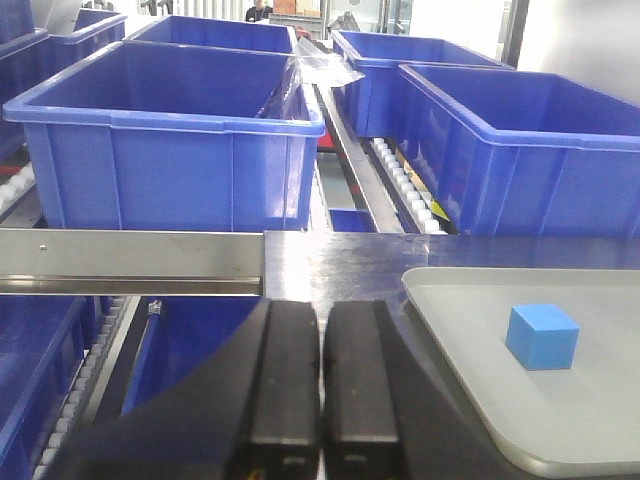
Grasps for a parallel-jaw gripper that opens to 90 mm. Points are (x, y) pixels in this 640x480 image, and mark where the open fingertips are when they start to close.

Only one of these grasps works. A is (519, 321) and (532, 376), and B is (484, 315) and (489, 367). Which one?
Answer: A

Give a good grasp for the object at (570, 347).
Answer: [[501, 323], [560, 379]]

